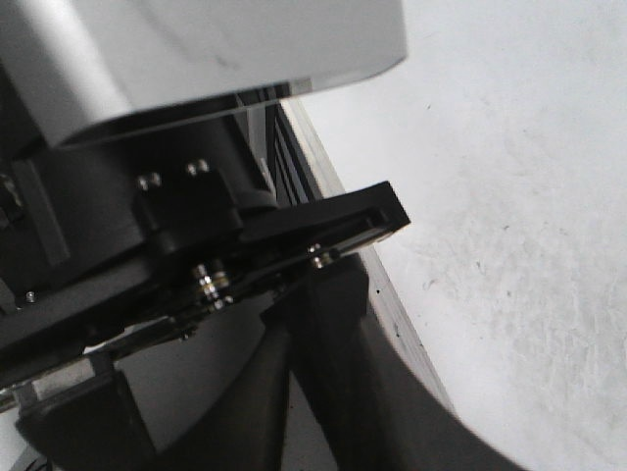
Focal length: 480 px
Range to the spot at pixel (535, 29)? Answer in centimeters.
Approx. 31.2 centimeters
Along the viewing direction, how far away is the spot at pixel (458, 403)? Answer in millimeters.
Approx. 277 millimeters
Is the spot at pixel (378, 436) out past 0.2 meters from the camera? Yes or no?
No
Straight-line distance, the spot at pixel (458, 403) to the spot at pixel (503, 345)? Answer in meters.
Approx. 0.043 meters
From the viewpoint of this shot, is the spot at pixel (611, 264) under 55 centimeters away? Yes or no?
Yes
